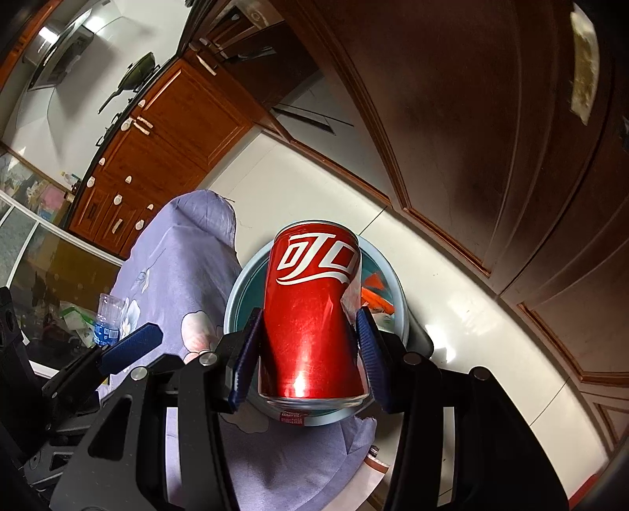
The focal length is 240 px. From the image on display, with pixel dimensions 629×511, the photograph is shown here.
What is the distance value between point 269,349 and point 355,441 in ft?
0.764

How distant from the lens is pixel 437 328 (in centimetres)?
54.1

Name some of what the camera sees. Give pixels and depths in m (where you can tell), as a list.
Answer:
- glazed partition (24, 236)
- pale tiled floor (452, 311): 0.534 m
- pan (136, 75)

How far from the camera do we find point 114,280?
1.294 meters

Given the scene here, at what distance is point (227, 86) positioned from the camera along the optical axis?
84.6 cm

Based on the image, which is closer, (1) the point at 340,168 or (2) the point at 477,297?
(2) the point at 477,297

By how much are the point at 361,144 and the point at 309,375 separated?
1.536ft

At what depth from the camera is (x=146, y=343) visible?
0.433 ft

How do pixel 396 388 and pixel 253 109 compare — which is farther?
pixel 253 109

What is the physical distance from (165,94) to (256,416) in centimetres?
141.6

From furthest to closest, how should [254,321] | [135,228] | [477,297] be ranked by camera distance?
[135,228], [477,297], [254,321]

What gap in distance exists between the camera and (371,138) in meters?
0.381

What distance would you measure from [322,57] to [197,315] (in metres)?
0.390

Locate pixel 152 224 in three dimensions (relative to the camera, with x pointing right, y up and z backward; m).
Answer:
(-0.372, 0.067, -0.478)

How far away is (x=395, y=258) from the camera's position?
2.210 feet

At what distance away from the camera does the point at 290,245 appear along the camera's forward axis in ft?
0.401

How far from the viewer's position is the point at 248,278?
1.057ft

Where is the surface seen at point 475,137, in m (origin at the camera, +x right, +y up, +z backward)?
(0.171, 0.120, -0.186)
